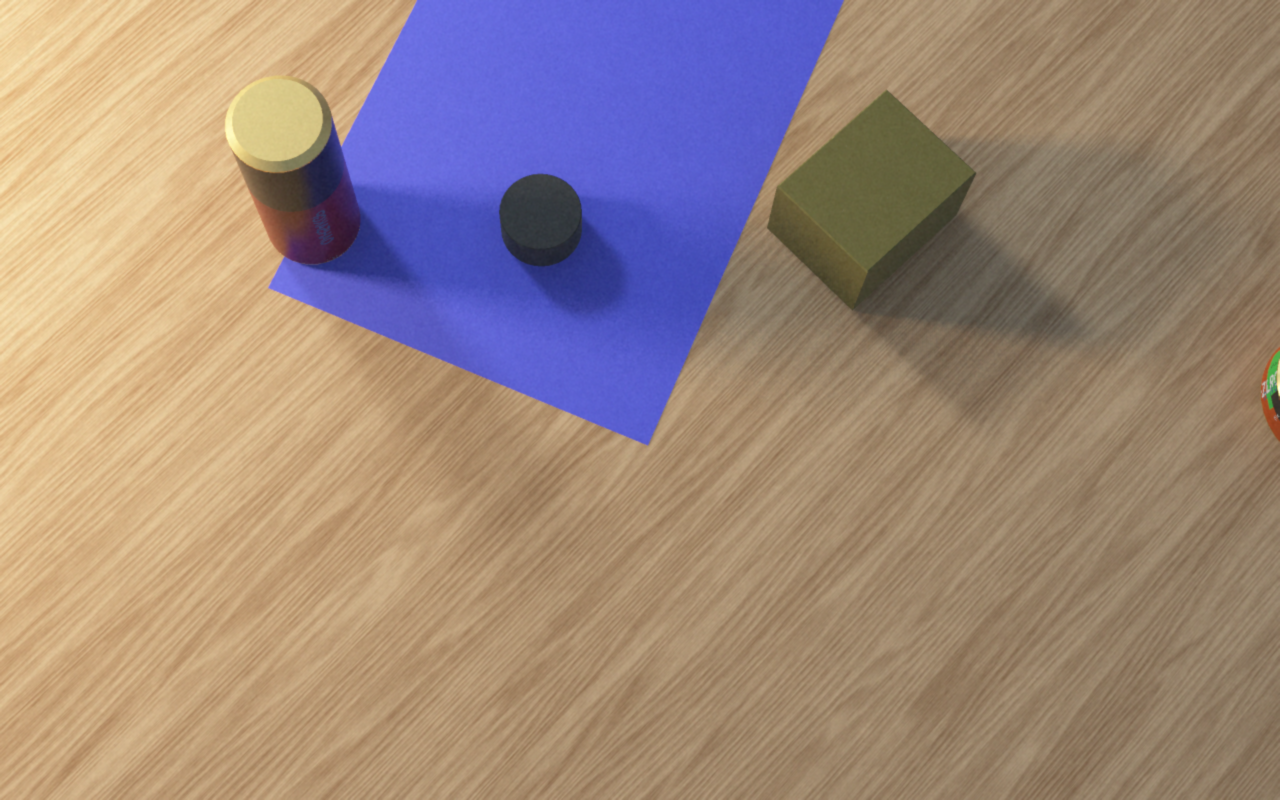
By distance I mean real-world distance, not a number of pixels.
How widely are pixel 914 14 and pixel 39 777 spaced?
2.134 feet

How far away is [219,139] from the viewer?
107.8 centimetres

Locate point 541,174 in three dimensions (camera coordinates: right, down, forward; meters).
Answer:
(-0.055, -0.126, 1.049)

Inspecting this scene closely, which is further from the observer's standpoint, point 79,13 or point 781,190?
point 79,13

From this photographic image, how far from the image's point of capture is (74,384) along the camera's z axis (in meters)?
1.03

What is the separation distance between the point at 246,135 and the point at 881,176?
13.26 inches

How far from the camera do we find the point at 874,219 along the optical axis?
1.01 metres

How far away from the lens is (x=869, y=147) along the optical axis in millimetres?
1022

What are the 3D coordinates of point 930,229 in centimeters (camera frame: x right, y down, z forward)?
(16.2, -9.5, 104.6)

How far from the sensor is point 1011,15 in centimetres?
111.6

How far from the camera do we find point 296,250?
103.3cm

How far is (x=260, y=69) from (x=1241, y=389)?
588 mm

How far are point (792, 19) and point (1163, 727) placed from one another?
1.492 ft

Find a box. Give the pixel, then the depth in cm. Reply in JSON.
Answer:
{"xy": [869, 199], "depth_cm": 101.3}

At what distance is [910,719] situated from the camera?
99.1 cm

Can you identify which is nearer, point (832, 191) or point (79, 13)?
point (832, 191)

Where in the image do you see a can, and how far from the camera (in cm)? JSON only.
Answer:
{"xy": [294, 168], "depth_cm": 93.3}

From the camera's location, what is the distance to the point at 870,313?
105.8cm

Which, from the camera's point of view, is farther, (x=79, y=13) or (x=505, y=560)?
(x=79, y=13)
